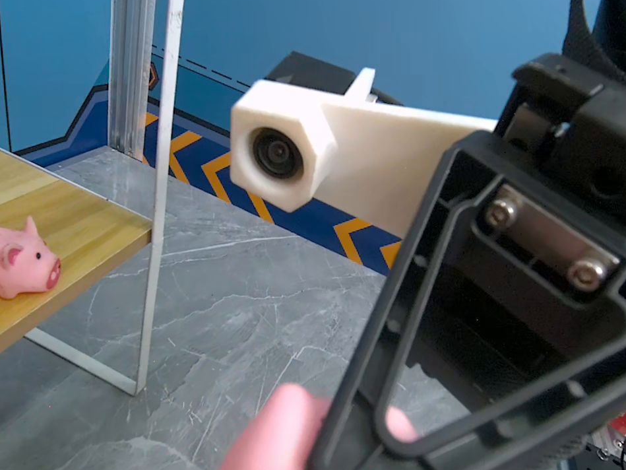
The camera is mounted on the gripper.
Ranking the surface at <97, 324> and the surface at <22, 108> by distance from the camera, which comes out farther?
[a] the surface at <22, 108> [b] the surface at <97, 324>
a
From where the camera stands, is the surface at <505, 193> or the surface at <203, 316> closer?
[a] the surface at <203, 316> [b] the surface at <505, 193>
b
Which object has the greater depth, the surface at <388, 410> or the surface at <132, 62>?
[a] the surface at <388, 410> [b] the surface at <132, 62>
b
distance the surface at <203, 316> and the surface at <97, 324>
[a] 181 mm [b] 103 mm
b
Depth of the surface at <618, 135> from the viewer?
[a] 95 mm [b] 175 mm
a
